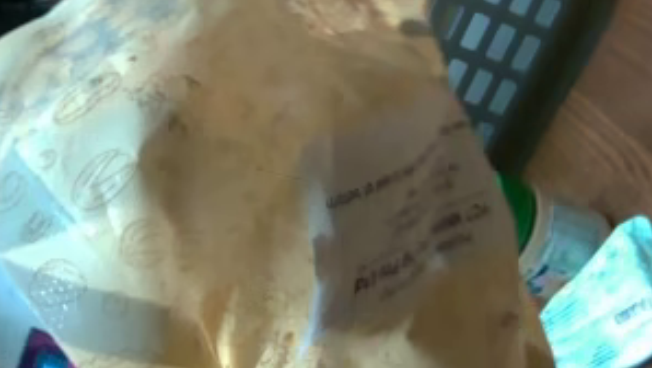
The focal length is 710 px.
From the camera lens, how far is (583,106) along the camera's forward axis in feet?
1.82

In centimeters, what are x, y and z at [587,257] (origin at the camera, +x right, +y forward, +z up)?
(16.0, 46.5, -4.6)

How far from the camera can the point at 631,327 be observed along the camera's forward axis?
40.8cm

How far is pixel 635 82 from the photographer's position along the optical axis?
0.51 meters

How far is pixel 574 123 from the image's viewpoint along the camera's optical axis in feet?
1.81

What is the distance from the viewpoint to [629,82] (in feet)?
1.68

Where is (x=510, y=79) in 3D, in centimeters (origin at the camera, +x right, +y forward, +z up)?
(14.1, 57.9, 8.0)

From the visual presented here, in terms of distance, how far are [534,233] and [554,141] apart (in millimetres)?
128

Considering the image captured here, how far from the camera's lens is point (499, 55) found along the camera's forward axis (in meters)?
0.57

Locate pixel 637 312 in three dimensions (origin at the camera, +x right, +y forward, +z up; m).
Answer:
(0.167, 0.407, -0.070)

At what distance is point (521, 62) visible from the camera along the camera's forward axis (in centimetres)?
57.8

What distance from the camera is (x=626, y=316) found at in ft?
1.35

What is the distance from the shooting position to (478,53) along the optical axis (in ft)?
1.85
